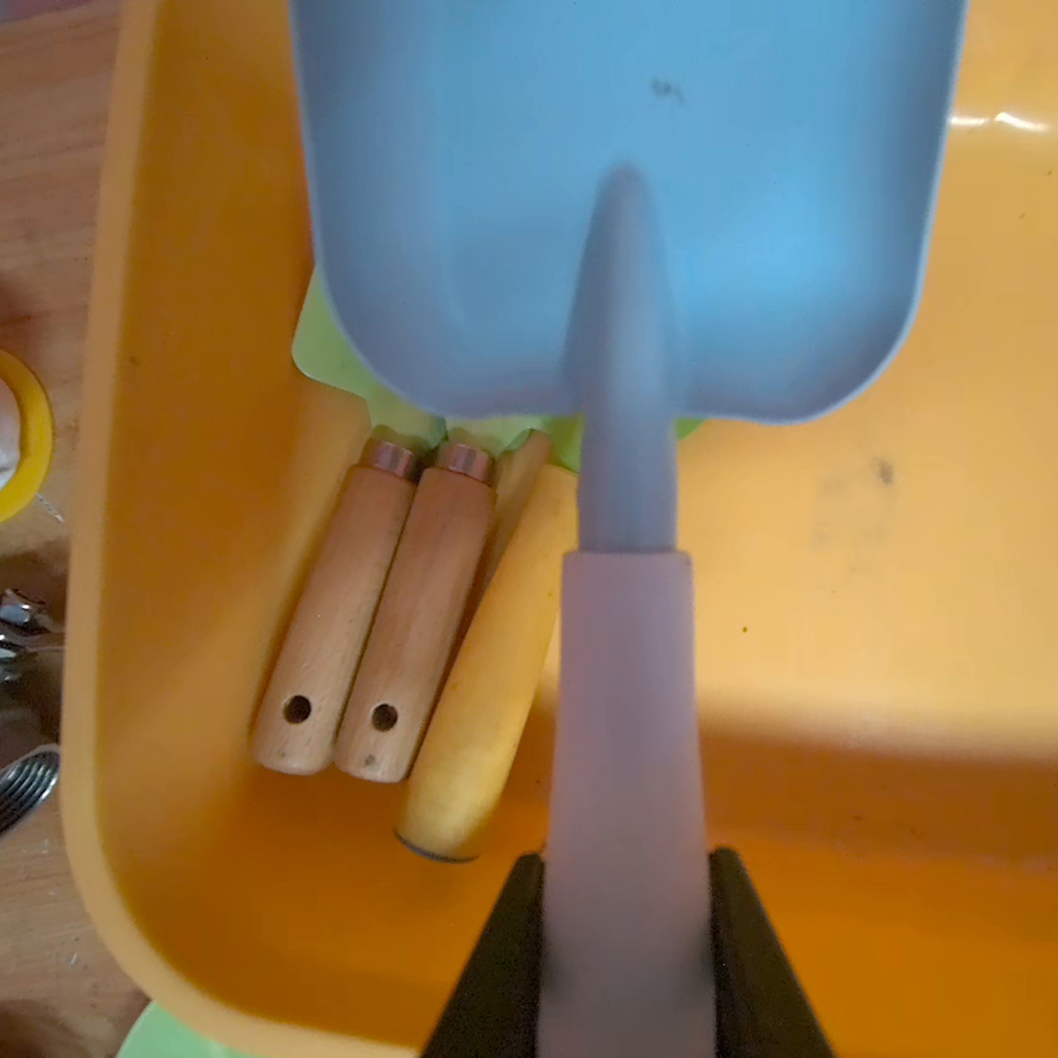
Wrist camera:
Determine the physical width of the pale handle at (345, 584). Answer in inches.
0.8
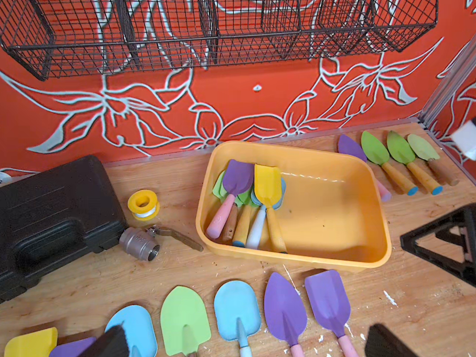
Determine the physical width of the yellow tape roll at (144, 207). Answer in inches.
2.2
